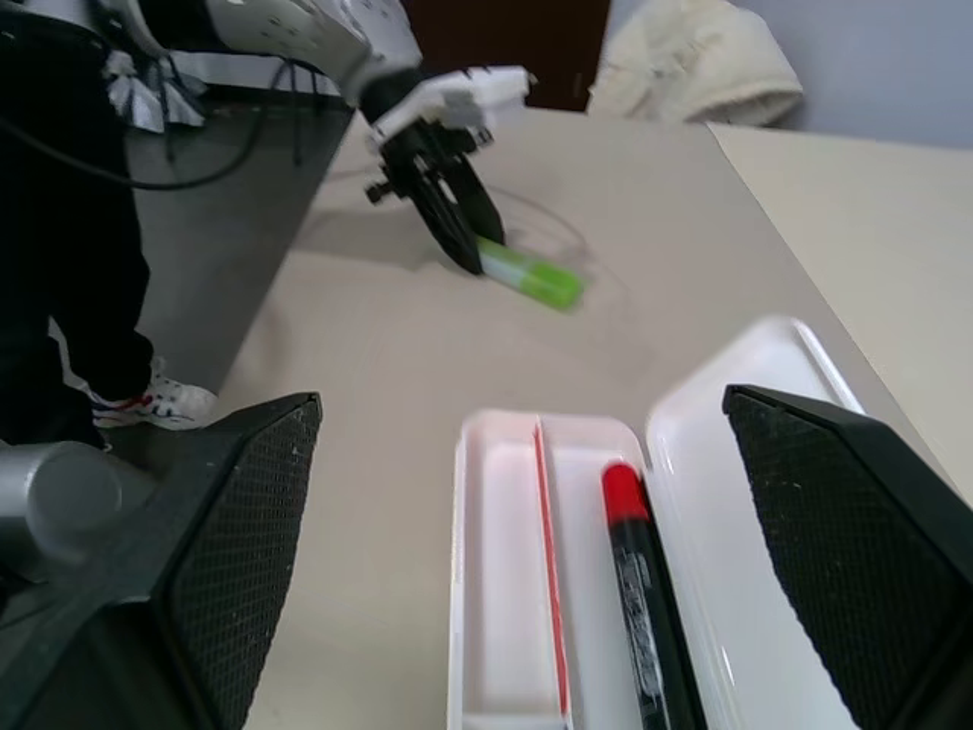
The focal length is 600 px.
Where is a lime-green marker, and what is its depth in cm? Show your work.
Pixel: (552, 285)
Endpoints: (480, 257), (578, 296)
Apparent span = √((578 - 480)² + (296 - 257)²) = 105 px
Physical span ≈ 7.1 cm
Distance = focal length · physical span / apparent span = 600 · 7.1 / 105 = 40.6 cm
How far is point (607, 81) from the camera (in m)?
1.194
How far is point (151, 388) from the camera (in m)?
1.109
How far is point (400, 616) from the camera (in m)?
0.239
